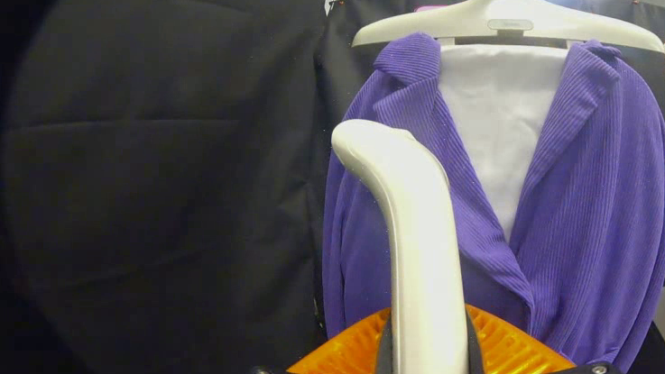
Where along the depth axis is the white board at (505, 116), counting from the camera? No need to be exact.
0.22 meters.
Depth of the white garment steamer at (419, 278) from the viewer? No need to be exact.
0.11 meters.
The point at (539, 275) is how far from the camera? No need to be exact.
0.19 meters.
If I'm looking through this camera, how far away is the point at (185, 271)? No need to be exact.
0.68 meters.
Which one is more distant from the lens: the purple ribbed jacket at (590, 206) or the point at (184, 212)?
The point at (184, 212).
depth check: the point at (291, 373) vs the point at (261, 93), which is farther
The point at (261, 93).
